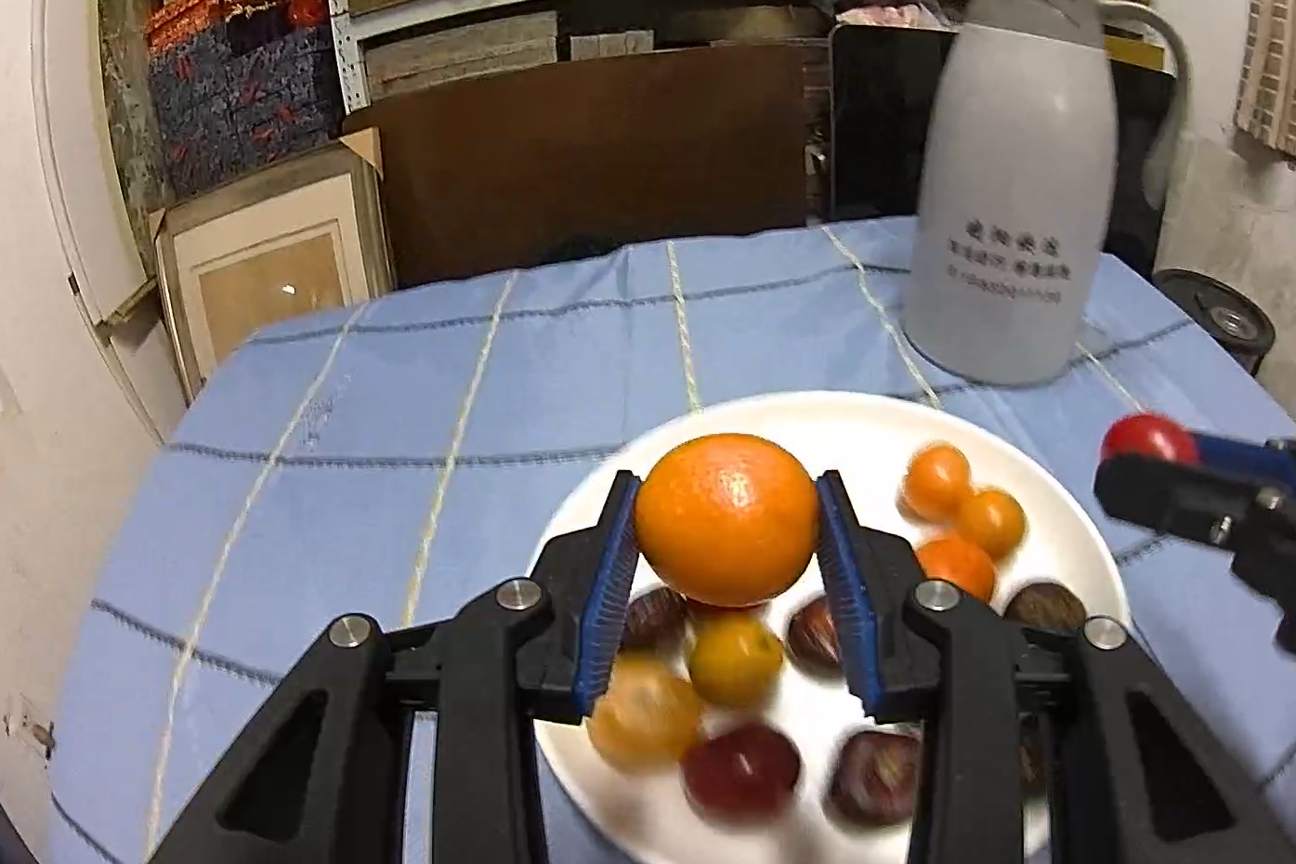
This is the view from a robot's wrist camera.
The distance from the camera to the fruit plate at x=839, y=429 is 31 cm.
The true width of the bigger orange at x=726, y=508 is 3 cm.
